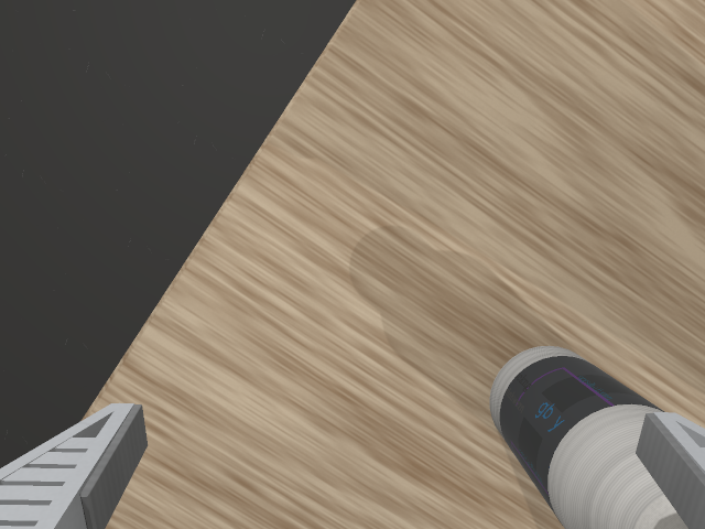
Which sits closer to the camera, the bottle at (579, 441) or the spot at (364, 35), in this frame?
Answer: bottle at (579, 441)
Estimate the camera's range to the spot at (98, 443). In m, please.
Answer: 0.095
What's the straight distance from the bottle at (579, 441) over to the spot at (364, 35) in m?
Answer: 0.162
Find the distance between the spot at (519, 489) and the camera. In m, please.
Answer: 0.237
What's the length of the vector from the spot at (543, 400) to the spot at (314, 76) in m?
Answer: 0.147
Can you tell me which is farther away, the spot at (314, 76) or the spot at (69, 343)?
Answer: spot at (69, 343)
